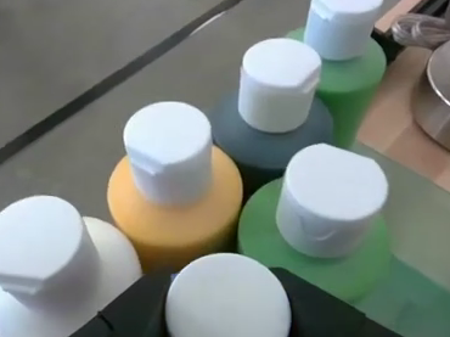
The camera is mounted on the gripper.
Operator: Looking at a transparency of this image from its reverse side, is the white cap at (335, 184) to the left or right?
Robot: left
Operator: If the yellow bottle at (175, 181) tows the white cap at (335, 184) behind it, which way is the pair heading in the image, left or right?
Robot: left
